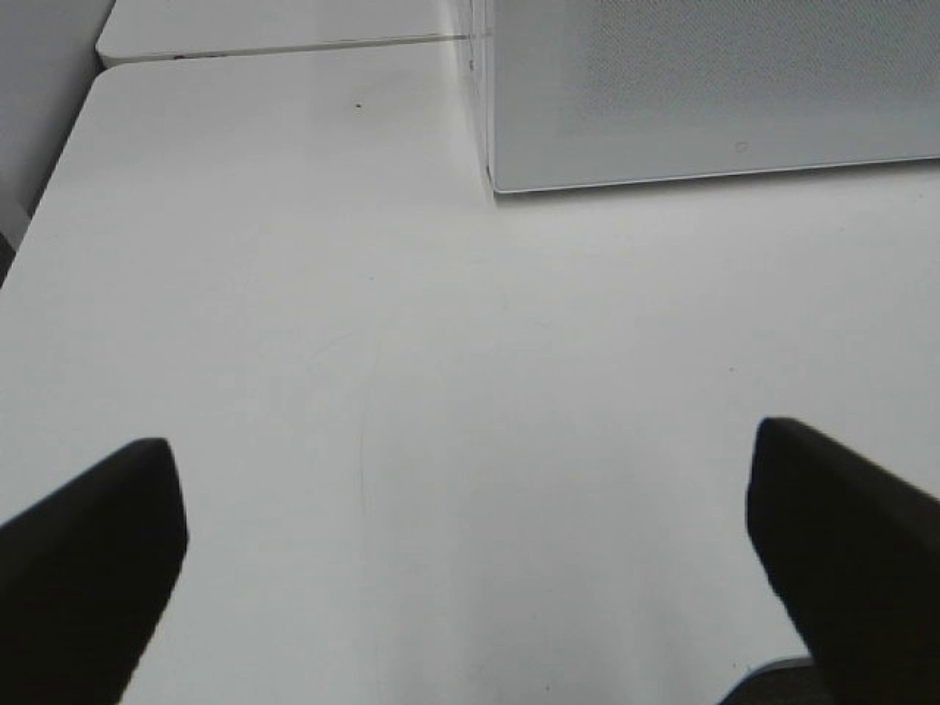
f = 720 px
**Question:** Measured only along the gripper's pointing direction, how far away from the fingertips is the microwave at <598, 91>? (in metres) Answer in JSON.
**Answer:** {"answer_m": 0.407}

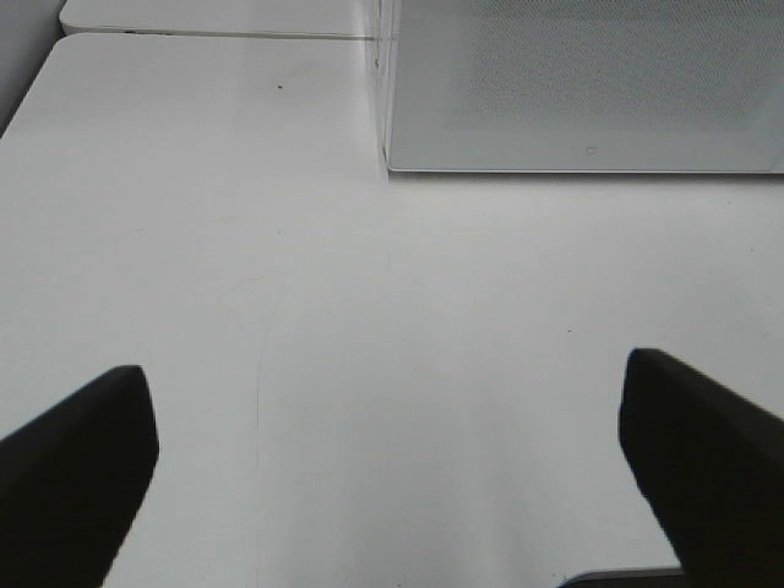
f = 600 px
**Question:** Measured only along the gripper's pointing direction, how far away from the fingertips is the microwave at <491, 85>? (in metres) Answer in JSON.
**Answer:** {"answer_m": 0.384}

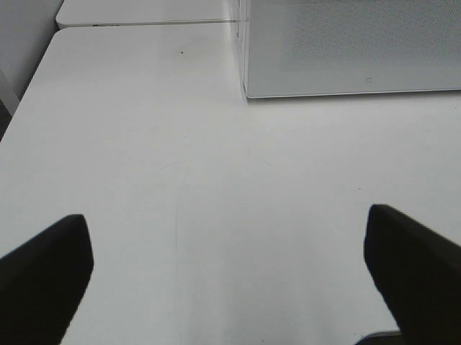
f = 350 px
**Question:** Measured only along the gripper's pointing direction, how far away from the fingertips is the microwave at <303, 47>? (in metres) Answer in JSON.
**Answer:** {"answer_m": 0.404}

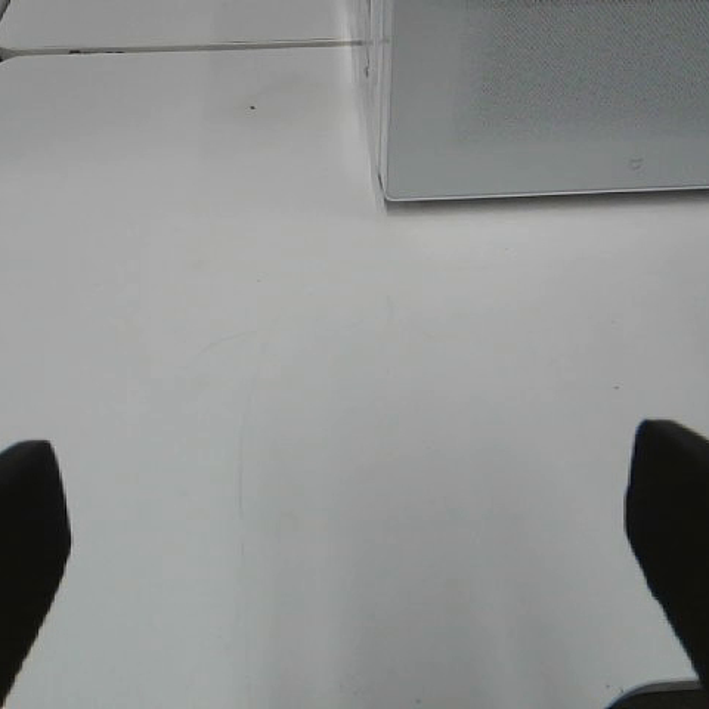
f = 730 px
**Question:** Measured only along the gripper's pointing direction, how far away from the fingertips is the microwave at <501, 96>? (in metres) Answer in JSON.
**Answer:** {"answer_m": 0.404}

